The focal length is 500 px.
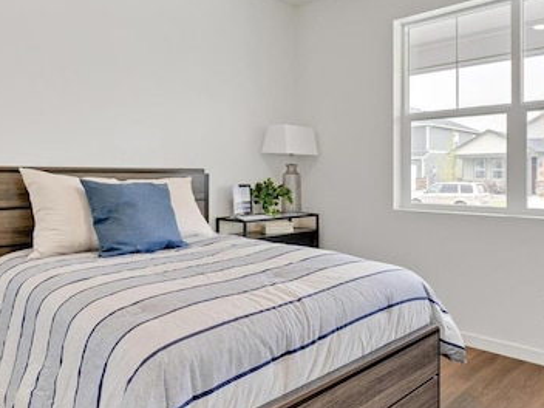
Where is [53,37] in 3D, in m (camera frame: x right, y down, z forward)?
(-1.25, -0.96, 3.07)

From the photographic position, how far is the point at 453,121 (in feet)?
11.2

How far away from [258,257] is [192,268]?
360 millimetres

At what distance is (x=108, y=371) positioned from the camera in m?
1.43

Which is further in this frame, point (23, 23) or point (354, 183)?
point (354, 183)

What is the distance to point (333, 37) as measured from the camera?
4.09m

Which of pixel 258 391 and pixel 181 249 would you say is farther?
pixel 181 249

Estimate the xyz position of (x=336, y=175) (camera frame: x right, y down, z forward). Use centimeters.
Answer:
(55, -24, 410)

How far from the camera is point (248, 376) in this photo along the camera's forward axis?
1.48 metres

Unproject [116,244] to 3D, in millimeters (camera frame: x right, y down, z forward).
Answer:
(-753, 202, 2577)

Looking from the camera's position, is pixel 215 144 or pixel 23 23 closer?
pixel 23 23

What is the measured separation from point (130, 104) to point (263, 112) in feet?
3.80

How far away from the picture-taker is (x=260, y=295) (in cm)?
175

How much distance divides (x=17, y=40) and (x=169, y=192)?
1150 millimetres

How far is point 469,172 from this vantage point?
3313 mm

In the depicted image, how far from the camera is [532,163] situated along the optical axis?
2.96 metres

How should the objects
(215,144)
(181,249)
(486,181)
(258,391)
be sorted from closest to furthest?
(258,391) → (181,249) → (486,181) → (215,144)

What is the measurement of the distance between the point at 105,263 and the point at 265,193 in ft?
6.04

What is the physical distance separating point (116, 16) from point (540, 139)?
9.16 feet

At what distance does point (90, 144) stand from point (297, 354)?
2183mm

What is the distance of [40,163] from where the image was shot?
3.05 metres

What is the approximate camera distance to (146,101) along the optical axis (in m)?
3.48

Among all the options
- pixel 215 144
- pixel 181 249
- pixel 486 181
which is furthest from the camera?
pixel 215 144
